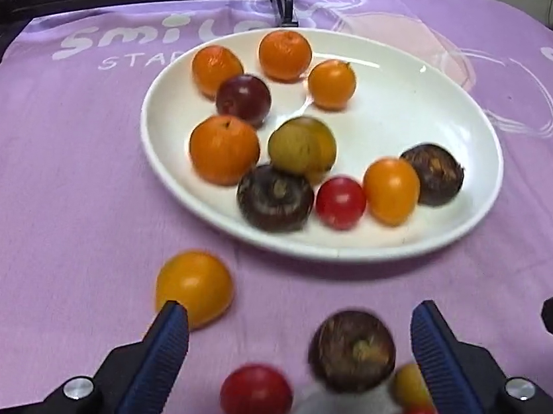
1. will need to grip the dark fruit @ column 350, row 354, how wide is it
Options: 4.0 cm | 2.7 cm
4.0 cm
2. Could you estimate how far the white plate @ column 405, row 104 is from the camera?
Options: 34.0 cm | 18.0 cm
34.0 cm
